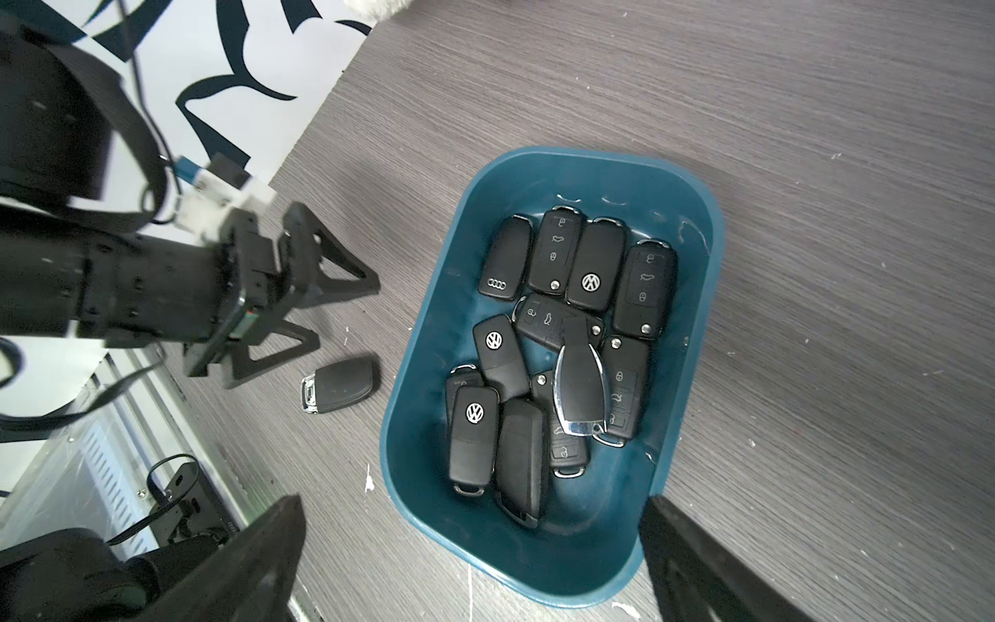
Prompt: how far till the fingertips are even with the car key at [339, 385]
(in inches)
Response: 7.5in.

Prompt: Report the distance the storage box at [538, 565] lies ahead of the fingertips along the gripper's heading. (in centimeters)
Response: 5.9cm.

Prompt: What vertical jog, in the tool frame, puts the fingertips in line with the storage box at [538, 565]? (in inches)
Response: Down by 5.0in.

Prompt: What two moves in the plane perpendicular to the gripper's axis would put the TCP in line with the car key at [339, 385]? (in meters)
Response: Left by 0.134m, down by 0.107m.

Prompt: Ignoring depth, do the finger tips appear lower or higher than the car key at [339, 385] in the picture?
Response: Lower.

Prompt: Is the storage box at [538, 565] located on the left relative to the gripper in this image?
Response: No.

